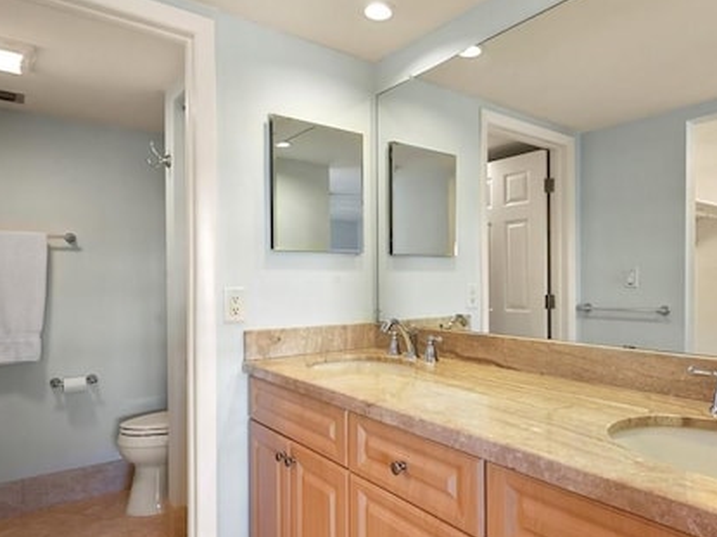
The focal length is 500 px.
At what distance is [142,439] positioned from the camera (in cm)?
267

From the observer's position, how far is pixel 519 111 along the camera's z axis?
167 cm

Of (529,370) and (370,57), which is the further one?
(370,57)

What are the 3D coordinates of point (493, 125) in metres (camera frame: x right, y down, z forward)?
(0.49, -0.51, 1.75)

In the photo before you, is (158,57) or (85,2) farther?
(158,57)

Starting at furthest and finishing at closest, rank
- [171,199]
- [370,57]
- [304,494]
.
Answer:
[171,199] > [370,57] > [304,494]

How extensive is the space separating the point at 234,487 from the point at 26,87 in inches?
81.2

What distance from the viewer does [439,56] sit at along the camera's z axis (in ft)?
6.08

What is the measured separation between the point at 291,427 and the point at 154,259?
2.05 m

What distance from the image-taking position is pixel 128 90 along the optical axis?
2.55 metres

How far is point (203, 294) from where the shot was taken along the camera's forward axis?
176 cm

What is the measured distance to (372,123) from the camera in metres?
2.19

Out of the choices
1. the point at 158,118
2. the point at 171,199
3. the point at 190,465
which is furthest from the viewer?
the point at 158,118

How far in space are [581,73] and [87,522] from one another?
3.01m

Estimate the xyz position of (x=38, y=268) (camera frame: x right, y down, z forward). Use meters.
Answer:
(-1.65, 0.00, 2.88)

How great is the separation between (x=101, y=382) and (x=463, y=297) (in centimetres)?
227

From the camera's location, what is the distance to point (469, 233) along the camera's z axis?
190 centimetres

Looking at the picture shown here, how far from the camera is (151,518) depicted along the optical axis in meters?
2.70

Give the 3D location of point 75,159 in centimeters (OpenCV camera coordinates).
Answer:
(-155, -60, 305)

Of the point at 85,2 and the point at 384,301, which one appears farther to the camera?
the point at 384,301

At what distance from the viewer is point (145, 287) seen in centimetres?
323

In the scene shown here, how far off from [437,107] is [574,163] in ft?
2.20

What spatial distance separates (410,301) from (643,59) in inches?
47.1
